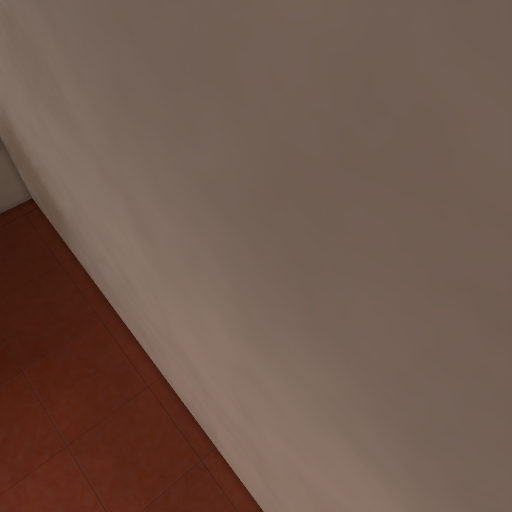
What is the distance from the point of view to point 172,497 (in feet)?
7.59

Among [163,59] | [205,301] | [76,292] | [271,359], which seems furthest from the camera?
[76,292]

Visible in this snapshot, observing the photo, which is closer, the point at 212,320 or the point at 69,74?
the point at 69,74

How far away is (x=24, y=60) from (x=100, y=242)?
2.560 feet

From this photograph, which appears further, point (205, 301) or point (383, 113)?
point (205, 301)

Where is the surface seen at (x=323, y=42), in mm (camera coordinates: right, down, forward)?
(54, -169, 363)

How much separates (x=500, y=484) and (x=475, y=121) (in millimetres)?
412

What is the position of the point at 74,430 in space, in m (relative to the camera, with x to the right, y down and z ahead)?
(-0.968, 0.931, 2.438)

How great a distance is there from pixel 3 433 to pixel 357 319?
2.50 m

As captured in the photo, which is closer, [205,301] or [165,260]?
[205,301]

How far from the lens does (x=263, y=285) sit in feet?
2.39

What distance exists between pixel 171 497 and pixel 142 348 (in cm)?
81.6

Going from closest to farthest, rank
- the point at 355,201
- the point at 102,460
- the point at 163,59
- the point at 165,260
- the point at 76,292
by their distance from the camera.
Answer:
the point at 355,201
the point at 163,59
the point at 165,260
the point at 102,460
the point at 76,292

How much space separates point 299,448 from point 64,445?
5.878ft

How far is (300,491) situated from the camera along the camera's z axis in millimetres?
1347

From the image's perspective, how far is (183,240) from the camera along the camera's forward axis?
36.87 inches

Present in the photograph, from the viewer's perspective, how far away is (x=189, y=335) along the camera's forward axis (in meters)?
1.41

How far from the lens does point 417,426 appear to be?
57.6cm

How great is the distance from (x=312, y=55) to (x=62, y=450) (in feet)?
8.38

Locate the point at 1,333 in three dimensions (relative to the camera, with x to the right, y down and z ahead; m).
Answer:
(-1.489, 0.454, 2.675)

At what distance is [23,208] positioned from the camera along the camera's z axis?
314.0cm

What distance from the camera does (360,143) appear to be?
390 mm

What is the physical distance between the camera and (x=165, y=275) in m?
1.23
